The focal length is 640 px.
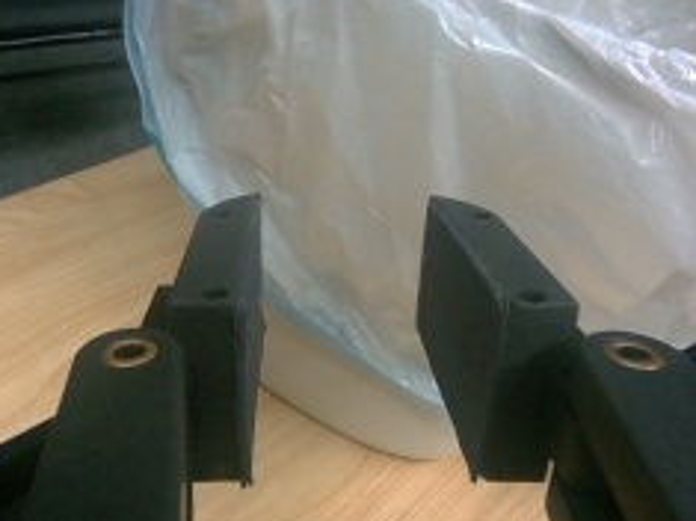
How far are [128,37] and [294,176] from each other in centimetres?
8.8

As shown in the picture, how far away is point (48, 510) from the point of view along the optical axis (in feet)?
0.163

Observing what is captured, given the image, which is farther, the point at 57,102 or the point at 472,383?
the point at 57,102

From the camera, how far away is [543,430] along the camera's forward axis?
8.3cm

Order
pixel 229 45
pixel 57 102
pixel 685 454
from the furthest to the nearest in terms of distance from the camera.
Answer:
pixel 57 102, pixel 229 45, pixel 685 454

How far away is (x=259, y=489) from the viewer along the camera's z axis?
31.0 cm

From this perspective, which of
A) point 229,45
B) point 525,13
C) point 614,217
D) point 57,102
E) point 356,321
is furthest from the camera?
point 57,102

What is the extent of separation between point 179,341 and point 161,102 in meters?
0.190

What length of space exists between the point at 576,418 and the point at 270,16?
144 mm

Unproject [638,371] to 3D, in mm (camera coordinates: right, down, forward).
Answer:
(31, 12, 72)

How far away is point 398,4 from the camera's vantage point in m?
0.158

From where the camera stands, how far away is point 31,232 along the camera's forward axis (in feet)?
1.215

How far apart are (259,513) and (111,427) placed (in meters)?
0.266

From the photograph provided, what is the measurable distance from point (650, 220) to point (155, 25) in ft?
0.566

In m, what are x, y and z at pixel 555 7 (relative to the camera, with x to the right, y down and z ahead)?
(0.098, -0.121, 0.310)

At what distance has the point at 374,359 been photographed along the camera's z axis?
25.9 centimetres

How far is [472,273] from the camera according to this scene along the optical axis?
0.288ft

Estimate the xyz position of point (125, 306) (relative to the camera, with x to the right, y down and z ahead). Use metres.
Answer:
(-0.127, 0.026, 0.355)

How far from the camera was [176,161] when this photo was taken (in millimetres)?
249

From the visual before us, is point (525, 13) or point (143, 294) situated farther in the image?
point (143, 294)

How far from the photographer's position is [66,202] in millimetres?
391

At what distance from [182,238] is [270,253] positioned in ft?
0.547
